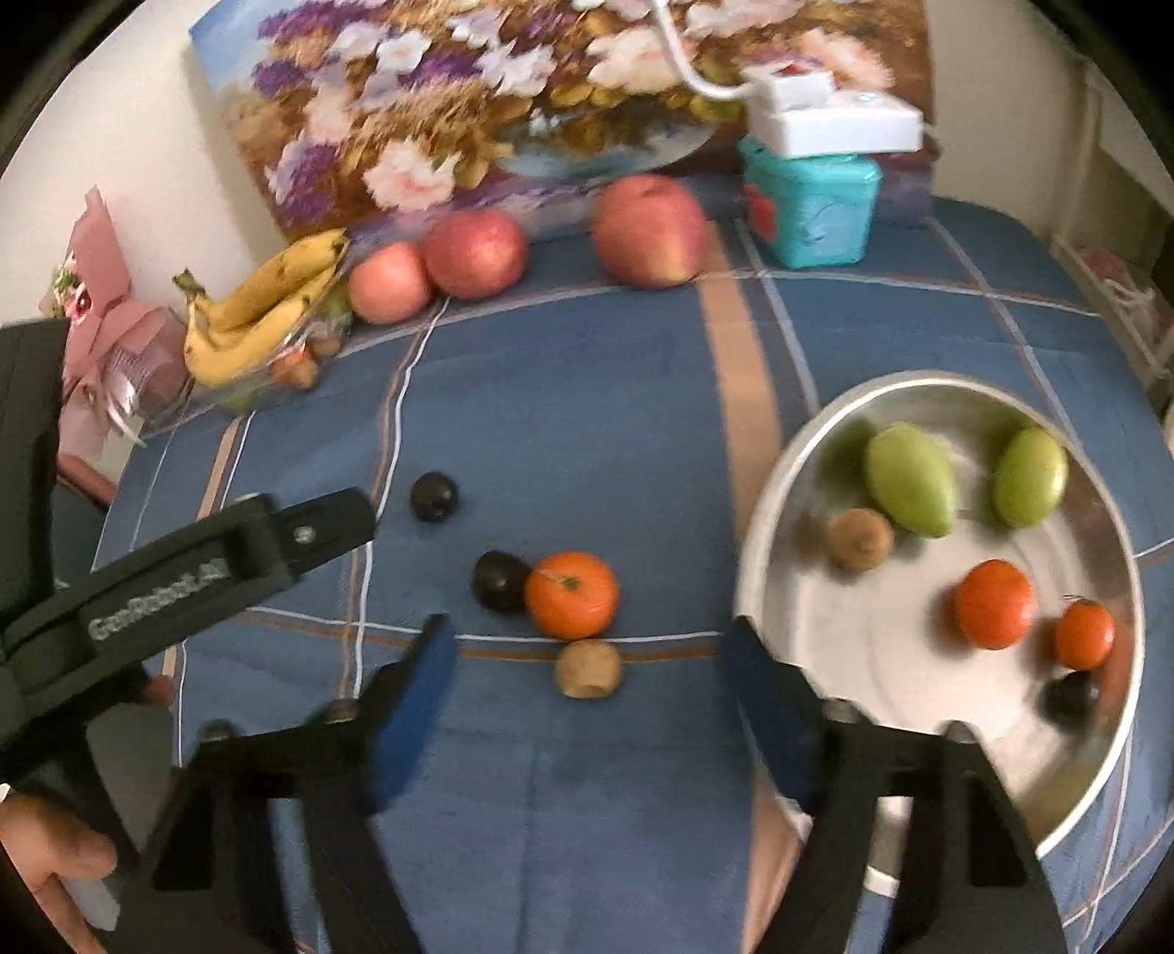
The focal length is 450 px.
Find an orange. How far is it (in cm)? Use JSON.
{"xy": [572, 591], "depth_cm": 16.5}
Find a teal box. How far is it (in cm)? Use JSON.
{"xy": [813, 207], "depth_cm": 20.0}
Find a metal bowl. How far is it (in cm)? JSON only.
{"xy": [874, 641], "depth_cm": 15.0}
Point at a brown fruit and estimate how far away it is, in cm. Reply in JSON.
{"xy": [862, 534], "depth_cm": 15.0}
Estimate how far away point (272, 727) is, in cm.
19.0
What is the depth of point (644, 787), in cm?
14.7
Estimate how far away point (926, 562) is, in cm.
15.6
